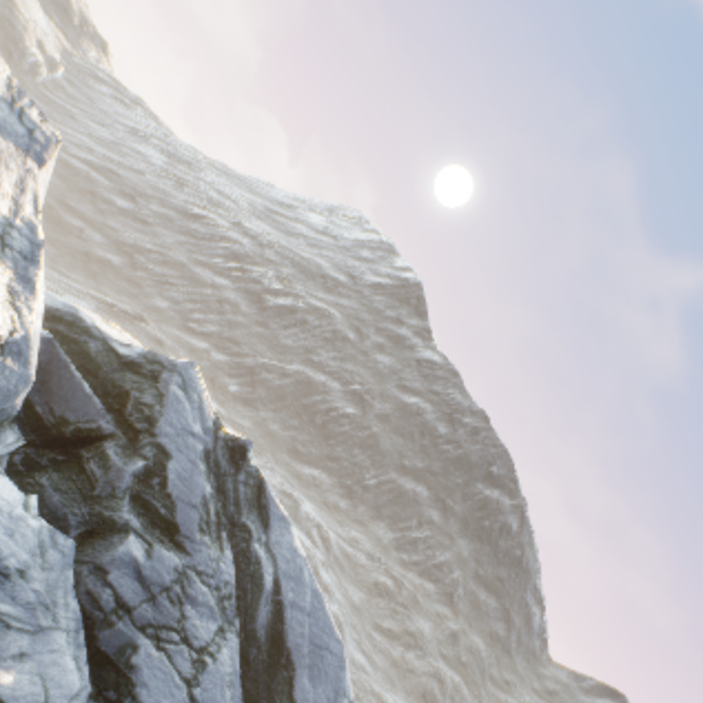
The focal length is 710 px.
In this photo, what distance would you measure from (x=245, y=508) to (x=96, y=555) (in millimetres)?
5591

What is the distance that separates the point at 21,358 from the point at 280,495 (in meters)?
47.8

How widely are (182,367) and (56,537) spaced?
750cm

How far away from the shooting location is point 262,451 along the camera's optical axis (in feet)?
252

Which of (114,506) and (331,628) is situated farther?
(331,628)

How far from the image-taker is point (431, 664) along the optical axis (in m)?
64.7

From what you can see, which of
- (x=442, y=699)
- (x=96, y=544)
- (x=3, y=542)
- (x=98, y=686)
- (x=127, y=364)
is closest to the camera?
(x=3, y=542)

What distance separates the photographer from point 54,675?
34.4 ft

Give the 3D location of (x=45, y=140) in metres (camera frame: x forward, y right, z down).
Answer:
(16.94, -6.70, -4.40)

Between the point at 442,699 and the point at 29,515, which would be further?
the point at 442,699

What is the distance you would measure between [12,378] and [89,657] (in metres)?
5.59

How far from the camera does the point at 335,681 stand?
19887 mm

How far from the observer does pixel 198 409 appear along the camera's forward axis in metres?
19.3

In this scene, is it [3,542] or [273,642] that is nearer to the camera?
[3,542]

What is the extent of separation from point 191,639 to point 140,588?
5.79 ft

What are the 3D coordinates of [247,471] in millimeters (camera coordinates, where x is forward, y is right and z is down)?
(20540, -3056, 3596)

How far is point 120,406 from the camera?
18.5 m

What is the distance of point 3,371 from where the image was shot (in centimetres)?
1259

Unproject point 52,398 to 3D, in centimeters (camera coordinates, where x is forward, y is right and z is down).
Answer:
(1702, -705, 122)

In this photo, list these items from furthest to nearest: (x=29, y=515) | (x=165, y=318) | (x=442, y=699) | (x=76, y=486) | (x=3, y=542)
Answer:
(x=165, y=318) > (x=442, y=699) > (x=76, y=486) > (x=29, y=515) > (x=3, y=542)

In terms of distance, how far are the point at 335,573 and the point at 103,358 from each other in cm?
4790

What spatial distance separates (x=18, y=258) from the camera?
1418 cm

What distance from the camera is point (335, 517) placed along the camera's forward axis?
255ft
